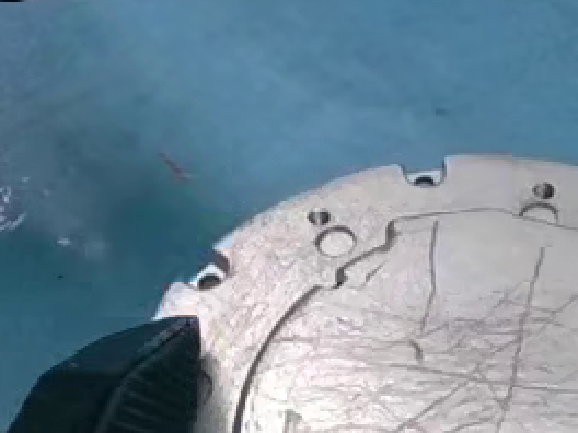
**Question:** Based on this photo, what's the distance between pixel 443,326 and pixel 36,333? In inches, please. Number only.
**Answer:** 3.9

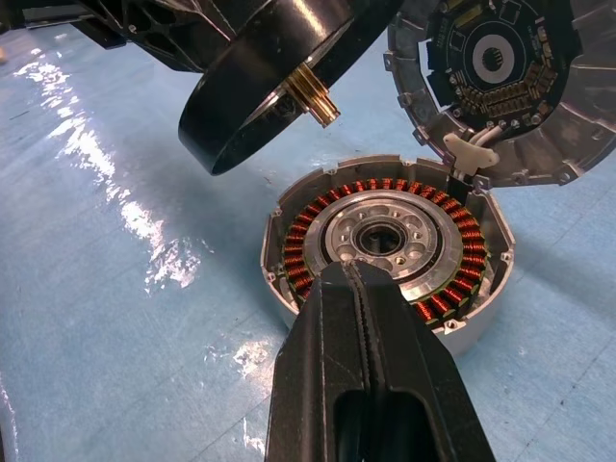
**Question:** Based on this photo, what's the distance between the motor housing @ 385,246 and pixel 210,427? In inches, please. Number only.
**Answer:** 3.9

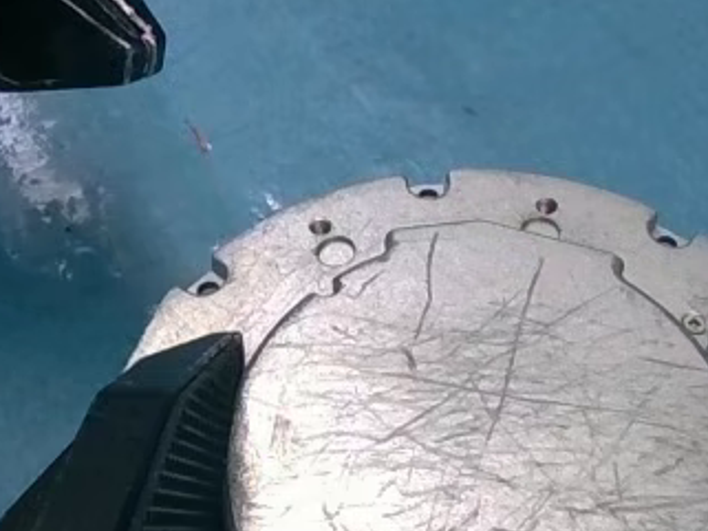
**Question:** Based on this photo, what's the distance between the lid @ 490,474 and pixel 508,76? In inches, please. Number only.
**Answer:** 5.5

